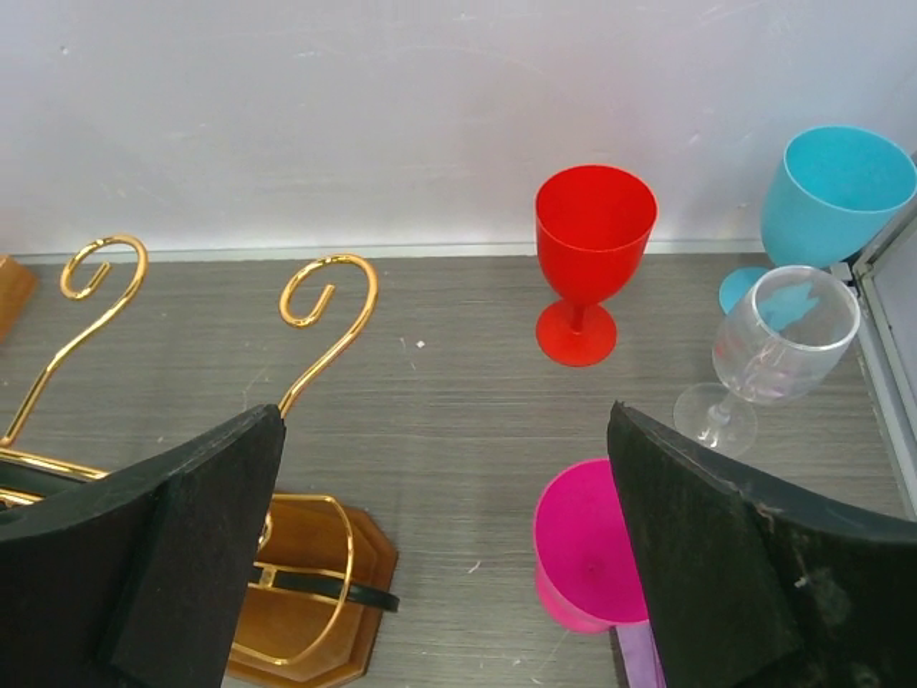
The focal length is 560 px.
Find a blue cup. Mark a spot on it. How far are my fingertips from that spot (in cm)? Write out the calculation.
Where the fingertips would meet: at (442, 418), depth ≈ 14.9 cm
Blue cup: at (841, 182), depth ≈ 41.1 cm
Forward = object depth - fingertip depth = 41.1 - 14.9 = 26.2 cm
Right of the fingertips ≈ 29.1 cm
Down from the fingertips ≈ -14.2 cm
Straight-line distance = sqrt(forward^2 + right^2 + down^2) = sqrt(26.2^2 + 29.1^2 + (-14.2)^2) = 41.7 cm
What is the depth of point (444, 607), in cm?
43.0
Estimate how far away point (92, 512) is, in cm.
7.7
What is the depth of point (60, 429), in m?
0.546
